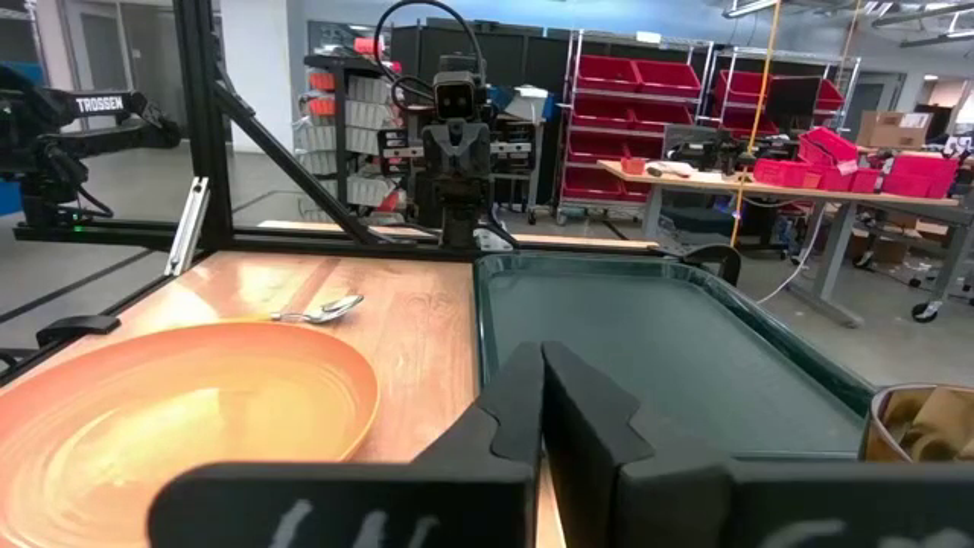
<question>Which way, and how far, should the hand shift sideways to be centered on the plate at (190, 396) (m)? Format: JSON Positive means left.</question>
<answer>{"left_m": 0.251}</answer>
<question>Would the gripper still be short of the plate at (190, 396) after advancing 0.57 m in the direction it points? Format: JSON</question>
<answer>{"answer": false}</answer>
